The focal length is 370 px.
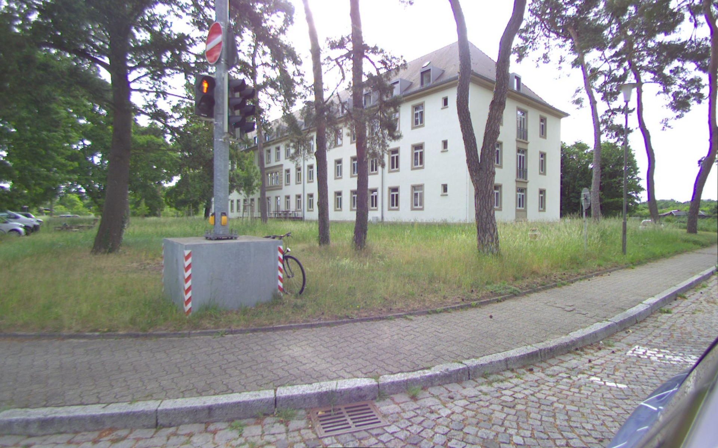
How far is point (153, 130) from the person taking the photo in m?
9.30

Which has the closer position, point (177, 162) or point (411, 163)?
point (177, 162)

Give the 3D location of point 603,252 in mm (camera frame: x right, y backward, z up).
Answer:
(7607, -11326, -963)

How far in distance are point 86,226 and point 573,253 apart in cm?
1701

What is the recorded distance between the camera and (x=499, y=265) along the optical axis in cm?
789

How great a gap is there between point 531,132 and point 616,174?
54950 millimetres

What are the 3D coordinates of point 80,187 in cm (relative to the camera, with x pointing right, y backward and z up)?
(-2739, -3717, 306)

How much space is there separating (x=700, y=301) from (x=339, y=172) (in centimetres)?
3649

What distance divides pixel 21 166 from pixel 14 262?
45.9 ft

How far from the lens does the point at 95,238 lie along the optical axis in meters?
11.1

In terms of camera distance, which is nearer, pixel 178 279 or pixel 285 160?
pixel 178 279

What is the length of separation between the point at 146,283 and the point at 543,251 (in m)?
8.46

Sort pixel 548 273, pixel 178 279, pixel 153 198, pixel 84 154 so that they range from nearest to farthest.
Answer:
pixel 178 279 → pixel 548 273 → pixel 84 154 → pixel 153 198

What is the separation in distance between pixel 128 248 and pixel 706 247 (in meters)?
24.3

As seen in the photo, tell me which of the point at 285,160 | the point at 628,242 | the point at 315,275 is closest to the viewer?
the point at 315,275

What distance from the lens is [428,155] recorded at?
31.7 metres

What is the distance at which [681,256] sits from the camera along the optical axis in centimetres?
1348

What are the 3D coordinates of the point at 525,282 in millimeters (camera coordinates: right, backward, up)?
(3397, -7354, -1193)

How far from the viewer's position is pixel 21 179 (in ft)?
63.2

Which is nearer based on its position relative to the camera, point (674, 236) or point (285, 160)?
point (674, 236)

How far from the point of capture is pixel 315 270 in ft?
23.6

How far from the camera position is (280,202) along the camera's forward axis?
173 feet

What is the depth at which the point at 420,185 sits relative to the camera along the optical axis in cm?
3471
